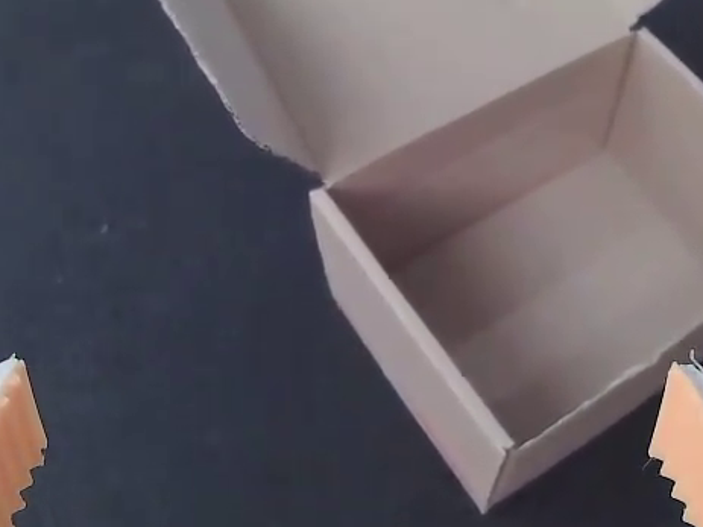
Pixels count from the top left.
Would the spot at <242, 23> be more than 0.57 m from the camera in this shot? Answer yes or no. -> no
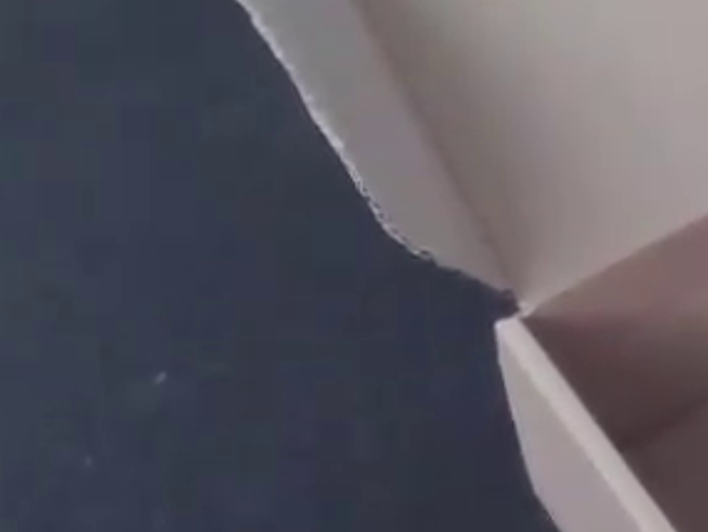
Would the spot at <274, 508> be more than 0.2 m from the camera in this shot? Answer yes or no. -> yes
